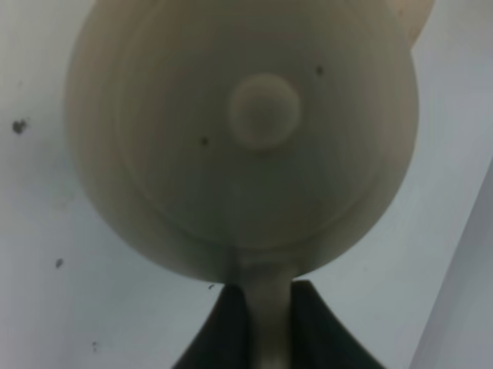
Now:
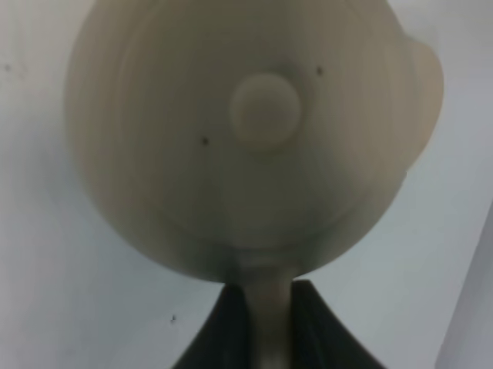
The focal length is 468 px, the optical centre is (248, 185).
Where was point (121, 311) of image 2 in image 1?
out of view
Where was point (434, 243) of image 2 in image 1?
[428, 178]
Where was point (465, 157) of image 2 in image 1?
[473, 65]
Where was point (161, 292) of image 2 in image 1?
[34, 217]
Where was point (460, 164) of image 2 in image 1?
[466, 75]
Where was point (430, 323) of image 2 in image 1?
[419, 275]
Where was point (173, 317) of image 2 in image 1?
[62, 254]
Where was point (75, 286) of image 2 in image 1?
out of view
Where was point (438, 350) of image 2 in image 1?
[427, 307]
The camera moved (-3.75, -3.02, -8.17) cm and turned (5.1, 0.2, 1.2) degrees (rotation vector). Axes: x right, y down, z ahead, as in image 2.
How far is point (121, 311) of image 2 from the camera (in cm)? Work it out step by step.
In image 1: out of view, so can't triangulate
Estimated depth: about 26.5 cm
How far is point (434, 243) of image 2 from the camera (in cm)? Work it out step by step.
In image 1: (428, 178)
Lens distortion: small
Without the rotation = (428, 178) rotated by (-5.1, -0.2, -1.2) degrees = (427, 216)
Disparity in y = 216 - 243 = -27 px
Pixels from centre = 216 - 185 = 31 px
Depth = (focal length * move down - pixels from centre * move ahead) / disparity = (468 * (-3.02) - 31 * (-8.17)) / (-27) = (-1413.36 - (-253.27)) / (-27) = -1160.09 / (-27) = 43.0 cm
